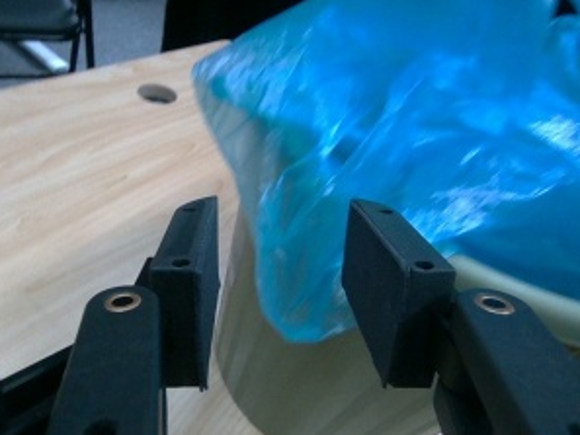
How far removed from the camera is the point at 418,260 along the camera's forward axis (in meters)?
0.079

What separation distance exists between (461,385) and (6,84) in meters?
1.768

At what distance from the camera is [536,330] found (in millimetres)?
67

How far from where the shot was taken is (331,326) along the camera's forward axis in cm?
14.8

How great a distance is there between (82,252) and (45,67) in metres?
1.575

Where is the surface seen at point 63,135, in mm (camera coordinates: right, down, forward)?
(-231, -84, 411)

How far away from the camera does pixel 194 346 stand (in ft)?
0.251

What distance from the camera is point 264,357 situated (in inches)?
9.00

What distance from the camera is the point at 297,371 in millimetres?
215

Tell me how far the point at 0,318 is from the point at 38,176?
5.90 inches

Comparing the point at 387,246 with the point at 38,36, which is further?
the point at 38,36

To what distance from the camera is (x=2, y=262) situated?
289mm

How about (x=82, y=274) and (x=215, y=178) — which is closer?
(x=82, y=274)

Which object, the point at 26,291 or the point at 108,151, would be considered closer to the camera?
the point at 26,291

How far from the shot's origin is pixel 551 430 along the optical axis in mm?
50

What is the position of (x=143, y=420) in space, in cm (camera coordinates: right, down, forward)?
(-1.7, 2.3, 4.7)

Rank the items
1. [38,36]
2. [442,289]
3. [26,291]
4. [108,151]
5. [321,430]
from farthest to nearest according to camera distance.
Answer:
[38,36] → [108,151] → [26,291] → [321,430] → [442,289]

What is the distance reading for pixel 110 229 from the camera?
1.126 ft

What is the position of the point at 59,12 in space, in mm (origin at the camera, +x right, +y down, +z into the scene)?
(-572, -510, 995)

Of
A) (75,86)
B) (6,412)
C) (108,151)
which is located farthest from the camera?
(75,86)

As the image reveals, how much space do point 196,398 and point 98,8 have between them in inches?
95.41

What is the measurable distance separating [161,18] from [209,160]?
7.201 feet

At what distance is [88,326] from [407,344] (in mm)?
56
